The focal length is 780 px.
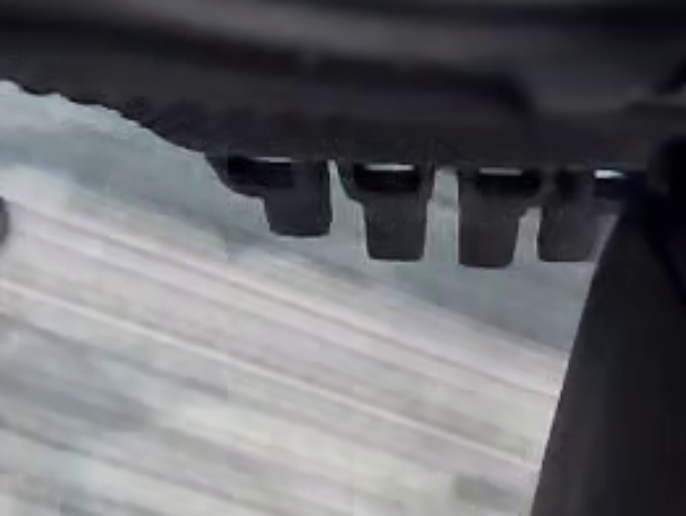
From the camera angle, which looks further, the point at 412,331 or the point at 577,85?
the point at 412,331

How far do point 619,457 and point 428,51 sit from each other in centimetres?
3.3

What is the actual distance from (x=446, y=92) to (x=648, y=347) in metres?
0.025

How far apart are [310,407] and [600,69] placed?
0.552m

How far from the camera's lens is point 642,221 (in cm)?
5.9

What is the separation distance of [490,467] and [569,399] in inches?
21.60

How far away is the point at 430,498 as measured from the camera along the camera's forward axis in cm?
58.0

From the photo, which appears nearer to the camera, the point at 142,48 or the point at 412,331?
the point at 142,48

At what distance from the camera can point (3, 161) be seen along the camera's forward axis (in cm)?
61.8

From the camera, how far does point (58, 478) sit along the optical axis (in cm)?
57.7

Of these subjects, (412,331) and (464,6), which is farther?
(412,331)

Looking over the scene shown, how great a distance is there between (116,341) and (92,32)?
0.559m

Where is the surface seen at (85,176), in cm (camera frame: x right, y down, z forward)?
(-18.5, -5.7, 61.7)

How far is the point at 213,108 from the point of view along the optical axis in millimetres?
70

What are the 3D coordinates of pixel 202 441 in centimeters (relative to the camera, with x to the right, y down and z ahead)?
(-10.0, 13.4, 58.5)

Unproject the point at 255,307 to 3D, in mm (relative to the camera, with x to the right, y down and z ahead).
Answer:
(-64, 39, 605)

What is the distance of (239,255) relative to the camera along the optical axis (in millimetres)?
611

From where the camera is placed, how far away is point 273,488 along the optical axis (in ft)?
1.902

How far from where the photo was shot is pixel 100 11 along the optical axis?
0.196 feet

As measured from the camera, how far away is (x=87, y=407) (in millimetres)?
586
